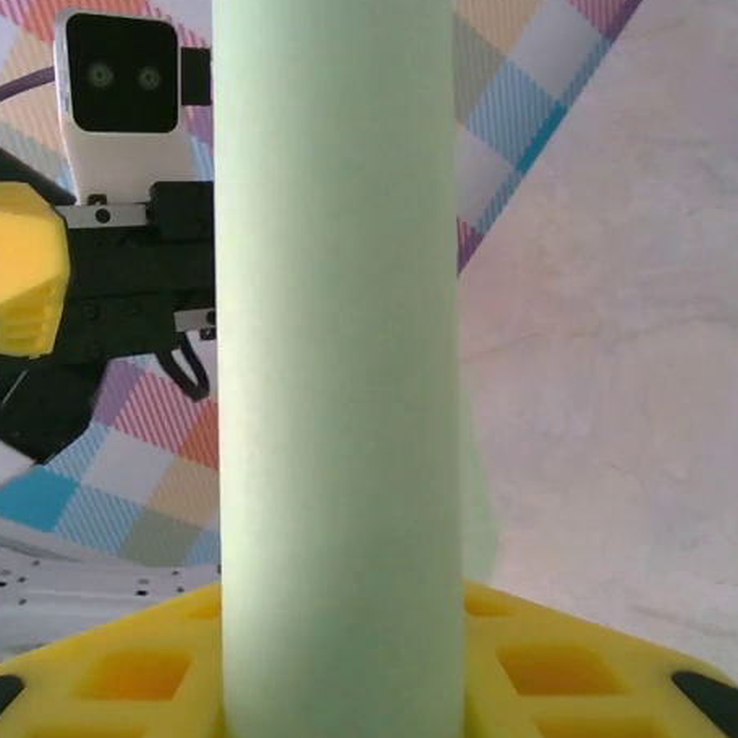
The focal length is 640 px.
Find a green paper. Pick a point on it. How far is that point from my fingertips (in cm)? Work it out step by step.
Where the fingertips would meet: pixel (342, 606), depth: about 9.3 cm
Green paper: pixel (334, 130), depth: about 5.4 cm
Forward = object depth - fingertip depth = 5.4 - 9.3 = -3.9 cm
Right of the fingertips: about -0.1 cm
Down from the fingertips: about -5.5 cm
Straight-line distance = sqrt(forward^2 + right^2 + down^2) = sqrt((-3.9)^2 + (-0.1)^2 + (-5.5)^2) = 6.7 cm
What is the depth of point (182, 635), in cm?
7.2
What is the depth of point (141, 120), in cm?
25.2
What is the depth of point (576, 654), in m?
0.069
